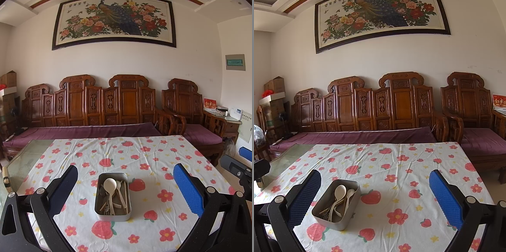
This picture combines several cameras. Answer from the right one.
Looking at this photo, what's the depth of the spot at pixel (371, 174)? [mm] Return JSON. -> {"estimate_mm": 612}
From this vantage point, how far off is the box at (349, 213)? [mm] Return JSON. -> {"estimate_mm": 365}
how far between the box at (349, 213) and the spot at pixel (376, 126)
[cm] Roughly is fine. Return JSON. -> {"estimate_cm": 124}
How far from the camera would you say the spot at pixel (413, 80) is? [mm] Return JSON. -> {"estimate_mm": 1441}
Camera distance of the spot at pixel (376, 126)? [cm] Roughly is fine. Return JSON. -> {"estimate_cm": 157}
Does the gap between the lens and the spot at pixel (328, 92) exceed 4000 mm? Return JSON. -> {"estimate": false}
